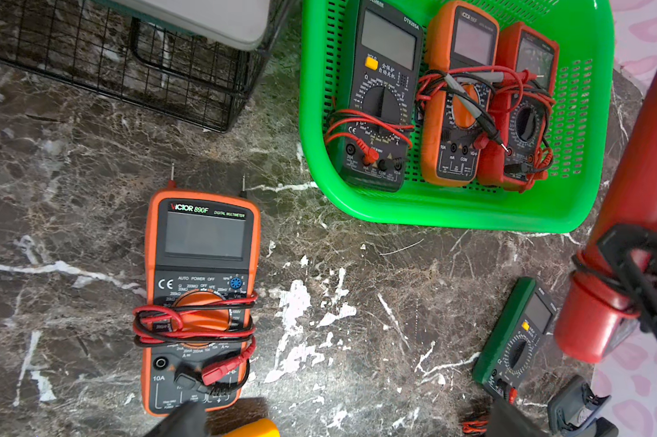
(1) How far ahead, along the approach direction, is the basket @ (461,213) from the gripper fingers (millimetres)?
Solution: Around 193 mm
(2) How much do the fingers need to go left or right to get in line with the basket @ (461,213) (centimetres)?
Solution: Right 10.4 cm
